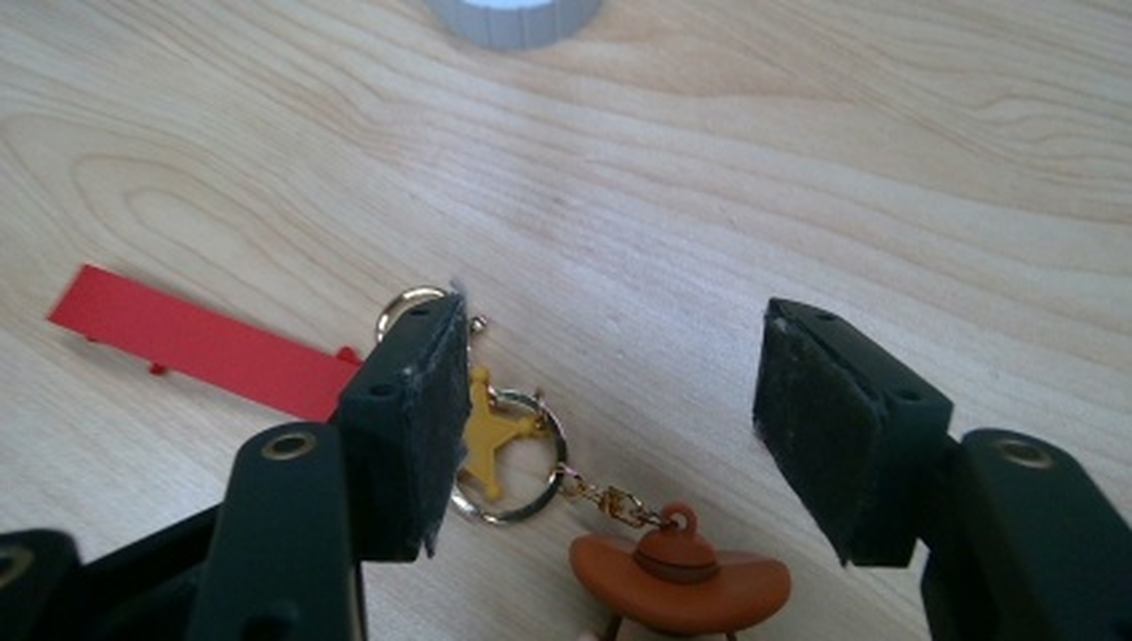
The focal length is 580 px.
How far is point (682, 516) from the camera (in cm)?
11.5
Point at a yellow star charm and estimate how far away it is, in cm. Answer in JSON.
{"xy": [487, 447], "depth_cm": 13.5}
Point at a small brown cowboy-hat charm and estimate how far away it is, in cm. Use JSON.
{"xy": [679, 575], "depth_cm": 10.4}
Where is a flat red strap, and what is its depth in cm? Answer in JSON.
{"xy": [201, 345], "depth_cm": 13.8}
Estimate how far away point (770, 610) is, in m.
0.099
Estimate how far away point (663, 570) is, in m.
0.105
